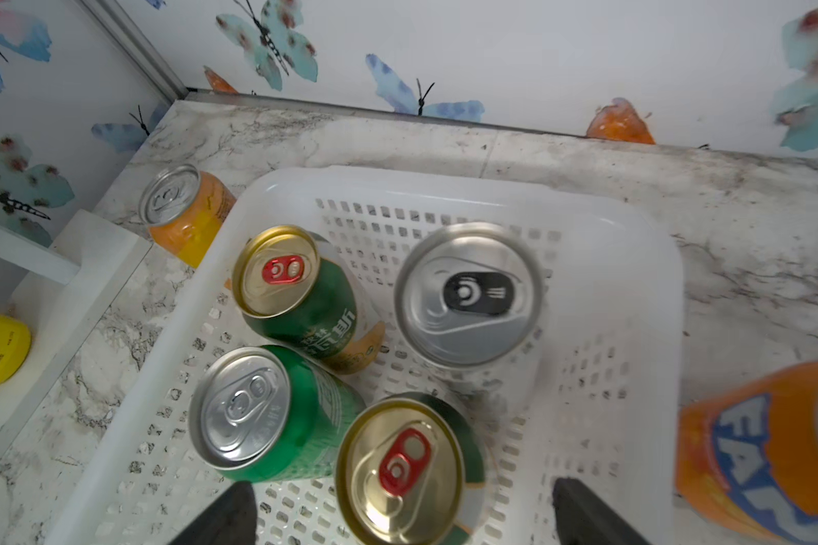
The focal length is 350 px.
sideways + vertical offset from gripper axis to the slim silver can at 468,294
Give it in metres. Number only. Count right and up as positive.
[0.025, 0.037]

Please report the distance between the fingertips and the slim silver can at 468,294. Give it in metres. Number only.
0.066

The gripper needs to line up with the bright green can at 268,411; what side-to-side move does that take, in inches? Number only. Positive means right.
-2.4

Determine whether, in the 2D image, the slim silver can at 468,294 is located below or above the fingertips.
Above

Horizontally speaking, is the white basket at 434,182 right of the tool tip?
Yep

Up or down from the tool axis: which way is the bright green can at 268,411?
down

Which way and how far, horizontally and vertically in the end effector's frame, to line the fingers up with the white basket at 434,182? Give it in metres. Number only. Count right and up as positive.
[0.021, 0.058]

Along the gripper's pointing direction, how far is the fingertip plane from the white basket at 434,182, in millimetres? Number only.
155

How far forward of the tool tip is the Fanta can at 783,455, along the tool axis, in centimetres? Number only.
2.4

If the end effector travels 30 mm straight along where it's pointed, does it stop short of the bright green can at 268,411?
Yep

